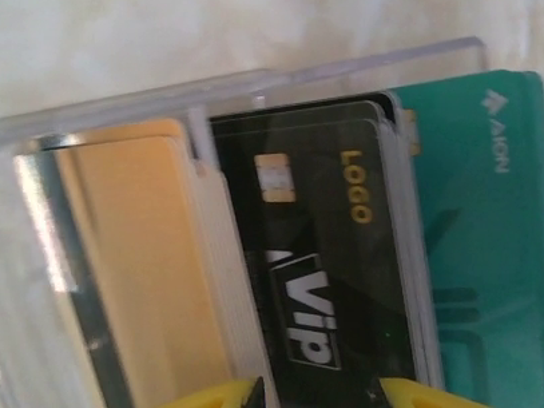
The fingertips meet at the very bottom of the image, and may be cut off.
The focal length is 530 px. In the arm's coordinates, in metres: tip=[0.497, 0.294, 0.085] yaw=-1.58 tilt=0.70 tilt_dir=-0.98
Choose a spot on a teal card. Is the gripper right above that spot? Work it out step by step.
Teal card: pixel (481, 159)
Spot straight below the gripper: (274, 374)
Offset right in the image: about 0.046 m
Offset up in the image: about 0.042 m
Image right, in the arm's axes = (cos(yaw), sin(yaw)) = (cos(-1.58), sin(-1.58)) = (-0.009, -1.000)
Image up, in the arm's axes = (-sin(yaw), cos(yaw)) = (1.000, -0.009)
Move = offset right * image right + offset up * image up = 0.046 * (-0.009, -1.000) + 0.042 * (1.000, -0.009) = (0.042, -0.046) m
New position = tip + move = (0.497, 0.294) + (0.042, -0.046) = (0.539, 0.248) m
Distance to move = sqrt(0.042^2 + (-0.046)^2) = 0.062 m
Lined up (within 0.02 m)? 0.062 >= 0.02, so no
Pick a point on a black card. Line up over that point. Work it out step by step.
Black card: pixel (304, 169)
Spot straight below the gripper: (274, 374)
Offset right in the image: about 0.009 m
Offset up in the image: about 0.041 m
Image right, in the arm's axes = (cos(yaw), sin(yaw)) = (cos(-1.58), sin(-1.58)) = (-0.009, -1.000)
Image up, in the arm's axes = (-sin(yaw), cos(yaw)) = (1.000, -0.009)
Move = offset right * image right + offset up * image up = 0.009 * (-0.009, -1.000) + 0.041 * (1.000, -0.009) = (0.041, -0.009) m
New position = tip + move = (0.497, 0.294) + (0.041, -0.009) = (0.538, 0.285) m
Distance to move = sqrt(0.041^2 + (-0.009)^2) = 0.042 m
Lined up already (within 0.02 m)? 0.042 >= 0.02, so no
